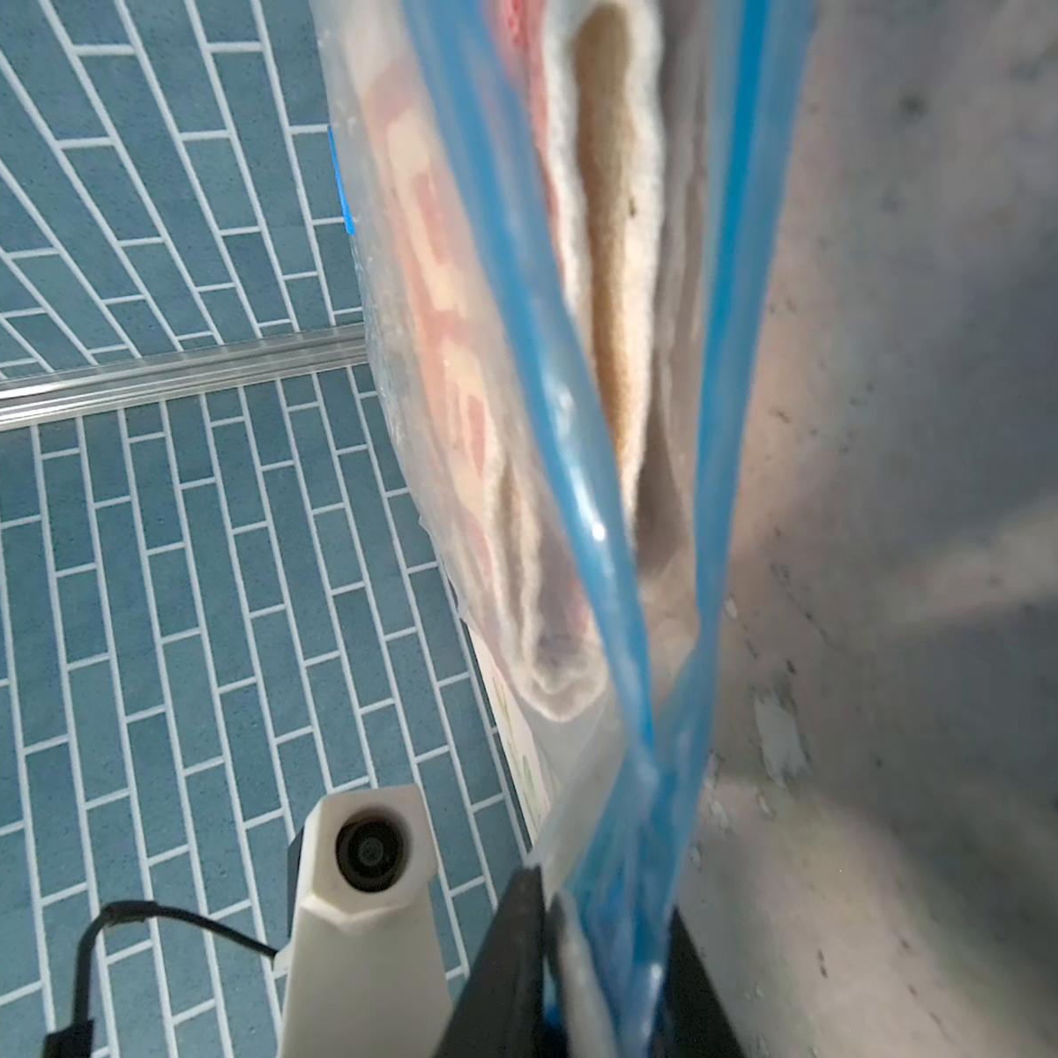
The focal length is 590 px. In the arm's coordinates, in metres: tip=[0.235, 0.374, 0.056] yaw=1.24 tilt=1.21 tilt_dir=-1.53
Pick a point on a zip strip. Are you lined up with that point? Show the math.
Zip strip: pixel (604, 970)
Spot straight below the gripper: (801, 785)
Error right in the image: about 0.013 m, ignoring height (the point only appears left of the landing spot because of the viewpoint)
Error up in the image: about 0.014 m, ignoring height (the point only appears below the landing spot because of the viewpoint)
Image right, in the arm's axes = (cos(yaw), sin(yaw)) = (cos(1.24), sin(1.24)) = (0.325, 0.946)
Image up, in the arm's axes = (-sin(yaw), cos(yaw)) = (-0.946, 0.325)
Move = error right * image right + error up * image up = 0.013 * (0.325, 0.946) + 0.014 * (-0.946, 0.325) = (-0.009, 0.017) m
Target = tip + move = (0.235, 0.374) + (-0.009, 0.017) = (0.226, 0.391) m
Distance to move = sqrt((-0.009)^2 + 0.017^2) = 0.019 m
Lined up (within 0.02 m)? 0.019 < 0.02, so yes
